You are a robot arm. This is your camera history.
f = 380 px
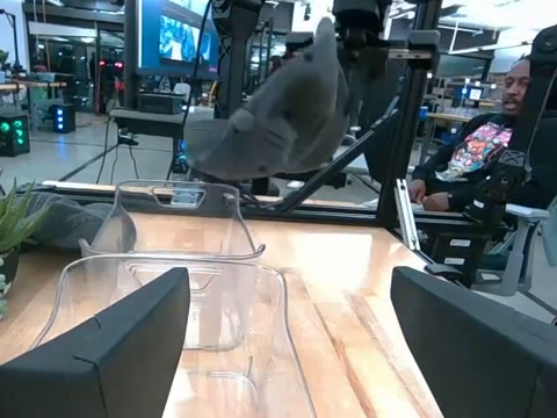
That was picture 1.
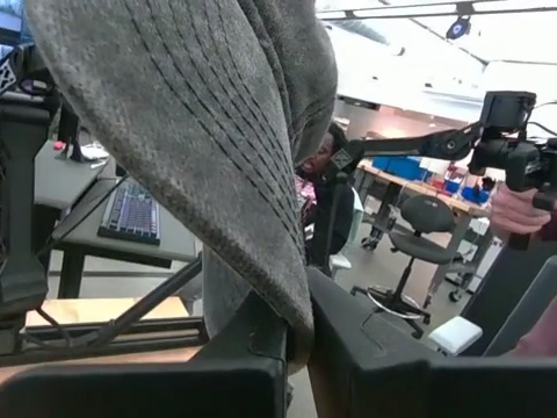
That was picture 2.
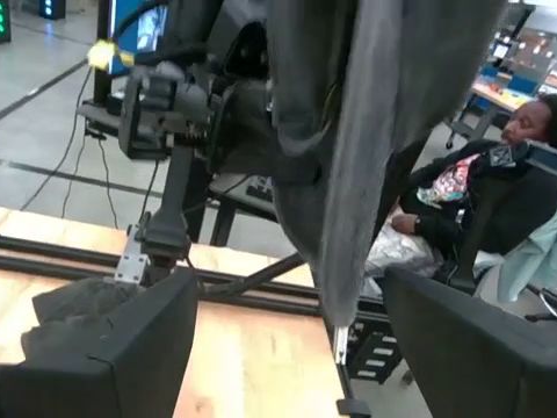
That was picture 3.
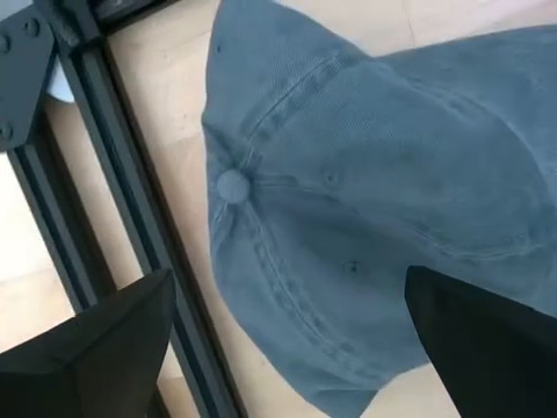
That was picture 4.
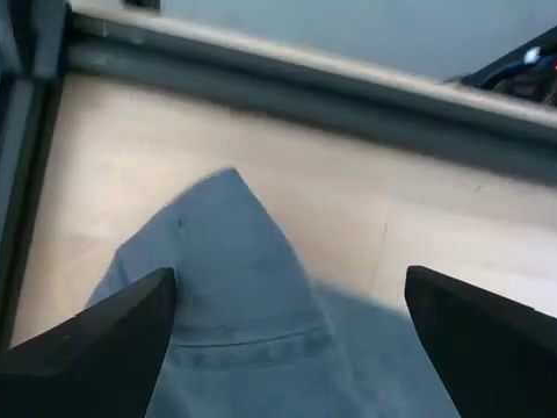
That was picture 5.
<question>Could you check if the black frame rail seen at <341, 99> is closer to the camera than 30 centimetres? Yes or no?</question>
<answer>yes</answer>
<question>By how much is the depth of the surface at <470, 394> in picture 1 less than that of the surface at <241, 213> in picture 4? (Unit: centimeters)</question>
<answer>9.6 centimetres</answer>
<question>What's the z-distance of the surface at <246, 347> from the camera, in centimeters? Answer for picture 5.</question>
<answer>10.4 centimetres</answer>
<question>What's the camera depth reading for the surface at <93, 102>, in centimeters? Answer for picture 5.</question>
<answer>14.4 centimetres</answer>
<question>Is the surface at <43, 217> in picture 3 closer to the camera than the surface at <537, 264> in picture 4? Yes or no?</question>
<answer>no</answer>
